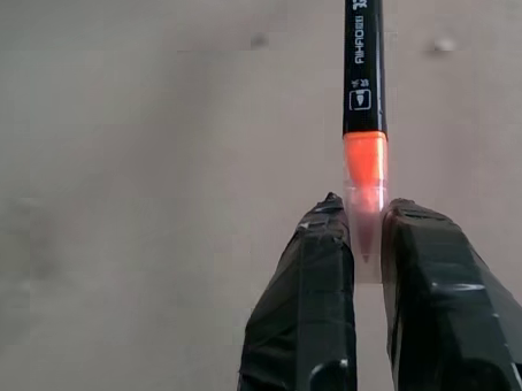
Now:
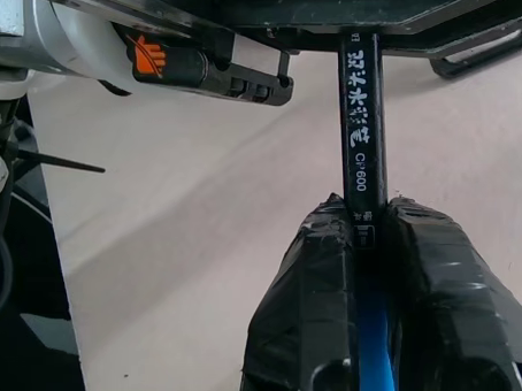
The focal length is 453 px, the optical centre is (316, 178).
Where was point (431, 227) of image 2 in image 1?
on the gripper
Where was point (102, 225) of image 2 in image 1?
out of view
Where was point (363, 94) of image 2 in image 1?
moved
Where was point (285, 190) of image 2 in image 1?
out of view
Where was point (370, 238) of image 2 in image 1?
moved
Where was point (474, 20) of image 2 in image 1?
moved
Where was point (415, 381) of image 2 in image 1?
on the gripper
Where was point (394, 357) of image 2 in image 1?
on the gripper
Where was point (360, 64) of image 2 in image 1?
moved
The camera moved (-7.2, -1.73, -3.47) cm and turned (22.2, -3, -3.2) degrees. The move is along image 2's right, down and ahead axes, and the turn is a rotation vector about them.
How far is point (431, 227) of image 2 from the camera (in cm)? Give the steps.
Match in image 1: it moves with the camera, so can't triangulate
Estimated depth ≈ 7.7 cm
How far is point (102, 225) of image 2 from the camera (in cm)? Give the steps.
Match in image 1: out of view, so can't triangulate
Estimated depth ≈ 30.1 cm
